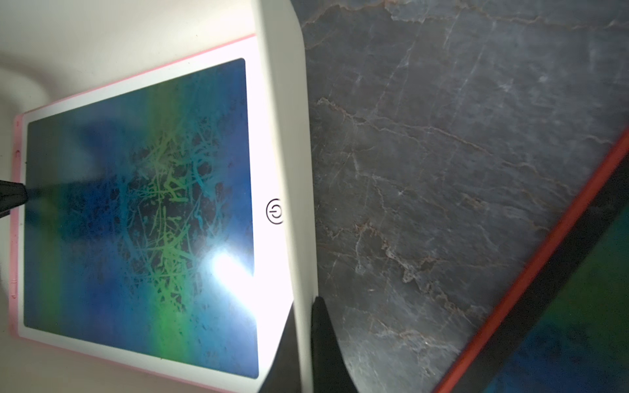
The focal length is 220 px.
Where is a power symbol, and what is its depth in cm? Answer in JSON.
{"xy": [274, 210], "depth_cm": 12.7}
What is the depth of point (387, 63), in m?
0.131
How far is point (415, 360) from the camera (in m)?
0.111
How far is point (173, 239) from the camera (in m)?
0.141
